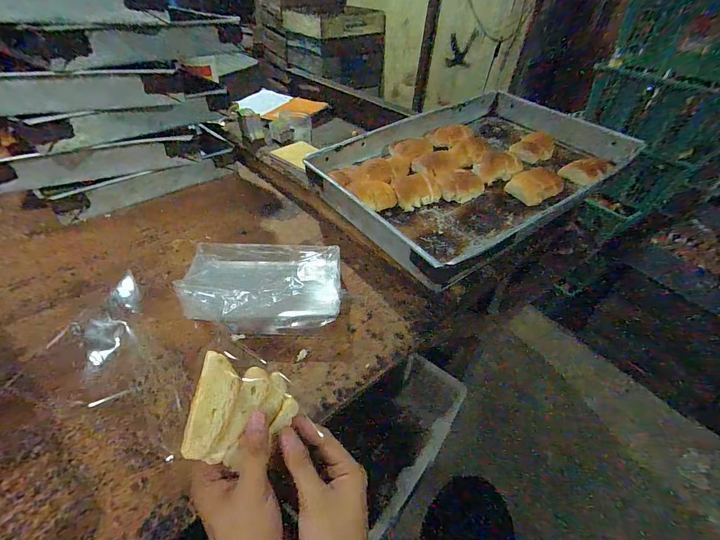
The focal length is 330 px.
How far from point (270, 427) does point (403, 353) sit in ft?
0.74

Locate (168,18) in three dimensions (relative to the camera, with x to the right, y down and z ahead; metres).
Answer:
(-0.342, -0.449, 0.596)

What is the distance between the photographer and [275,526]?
0.915ft

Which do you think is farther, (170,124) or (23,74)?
(170,124)

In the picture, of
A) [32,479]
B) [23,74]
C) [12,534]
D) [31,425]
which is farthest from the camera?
[23,74]

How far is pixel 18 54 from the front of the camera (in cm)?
50.8

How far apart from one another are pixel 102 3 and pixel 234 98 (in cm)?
27.8

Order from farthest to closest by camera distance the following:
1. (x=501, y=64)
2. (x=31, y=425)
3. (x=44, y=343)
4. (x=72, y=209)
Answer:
(x=501, y=64), (x=72, y=209), (x=44, y=343), (x=31, y=425)

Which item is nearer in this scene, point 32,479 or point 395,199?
point 32,479

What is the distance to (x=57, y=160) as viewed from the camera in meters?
0.59

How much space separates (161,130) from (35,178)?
0.751ft

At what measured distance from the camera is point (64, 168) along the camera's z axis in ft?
2.00

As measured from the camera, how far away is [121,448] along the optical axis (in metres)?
0.36

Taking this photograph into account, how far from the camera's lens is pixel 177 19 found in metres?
0.61

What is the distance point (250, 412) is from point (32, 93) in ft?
2.08

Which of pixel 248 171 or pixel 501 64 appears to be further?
pixel 501 64

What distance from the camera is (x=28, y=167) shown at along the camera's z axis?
22.91 inches

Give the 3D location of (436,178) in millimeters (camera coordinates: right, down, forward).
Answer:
(154, -185, 672)

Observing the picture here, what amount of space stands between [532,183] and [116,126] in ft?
2.62

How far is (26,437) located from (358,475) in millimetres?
365

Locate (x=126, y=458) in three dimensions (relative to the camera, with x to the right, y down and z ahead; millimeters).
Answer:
(-250, 201, 357)

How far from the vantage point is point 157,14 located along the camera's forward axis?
0.58m

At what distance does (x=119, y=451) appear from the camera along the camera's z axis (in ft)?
1.18
